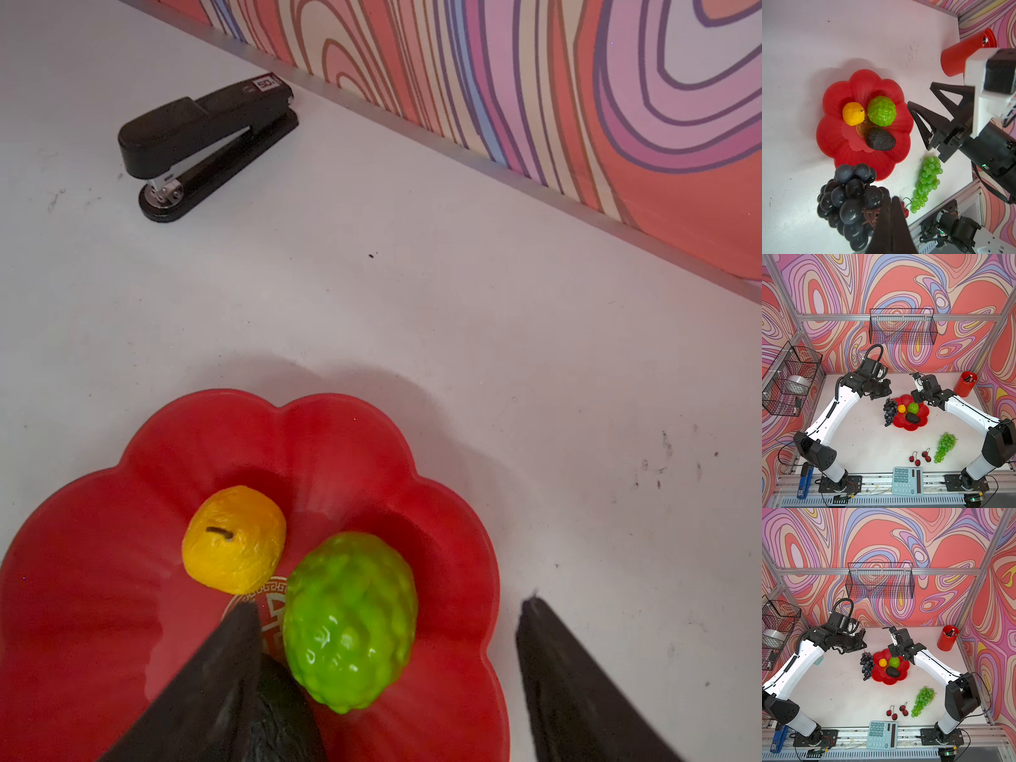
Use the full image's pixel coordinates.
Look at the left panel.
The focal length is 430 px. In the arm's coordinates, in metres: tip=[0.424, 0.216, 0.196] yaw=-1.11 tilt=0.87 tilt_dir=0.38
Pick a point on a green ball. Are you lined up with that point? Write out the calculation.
Green ball: pixel (348, 621)
Spot straight below the gripper: (364, 597)
Offset right in the picture ≈ -0.008 m
Offset up in the picture ≈ -0.009 m
Picture right, in the arm's axes = (cos(yaw), sin(yaw)) = (cos(-1.11), sin(-1.11)) = (0.445, -0.896)
Picture up, in the arm's axes = (-sin(yaw), cos(yaw)) = (0.896, 0.445)
Move = offset right × picture right + offset up × picture up = -0.008 × (0.445, -0.896) + (-0.009) × (0.896, 0.445) = (-0.012, 0.003) m
Goal = tip + move = (0.424, 0.216) + (-0.012, 0.003) = (0.412, 0.219) m
Length of the move = √((-0.012)² + 0.003²) = 0.012 m
Lined up (within 0.02 m)? 0.012 < 0.02, so yes
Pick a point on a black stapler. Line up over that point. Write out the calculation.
Black stapler: pixel (206, 142)
Spot straight below the gripper: (364, 597)
Offset right in the picture ≈ -0.122 m
Offset up in the picture ≈ 0.293 m
Picture right, in the arm's axes = (cos(yaw), sin(yaw)) = (cos(-1.11), sin(-1.11)) = (0.445, -0.896)
Picture up, in the arm's axes = (-sin(yaw), cos(yaw)) = (0.896, 0.445)
Move = offset right × picture right + offset up × picture up = -0.122 × (0.445, -0.896) + 0.293 × (0.896, 0.445) = (0.208, 0.240) m
Goal = tip + move = (0.424, 0.216) + (0.208, 0.240) = (0.632, 0.456) m
Length of the move = √(0.208² + 0.240²) = 0.318 m
Lined up before the move (within 0.02 m)? 0.318 ≥ 0.02, so no
